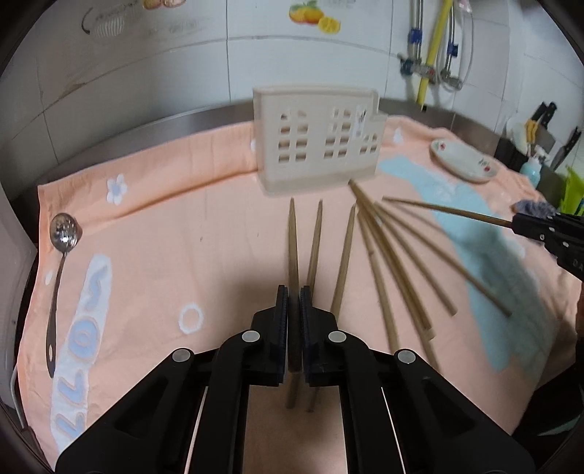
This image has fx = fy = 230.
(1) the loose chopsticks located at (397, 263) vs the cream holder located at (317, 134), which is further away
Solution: The cream holder.
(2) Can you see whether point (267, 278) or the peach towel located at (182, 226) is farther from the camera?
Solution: The peach towel located at (182, 226).
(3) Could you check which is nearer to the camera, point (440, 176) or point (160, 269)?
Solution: Point (160, 269).
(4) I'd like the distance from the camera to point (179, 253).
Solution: 23 centimeters.
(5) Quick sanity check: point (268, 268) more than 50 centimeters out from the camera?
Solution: No.
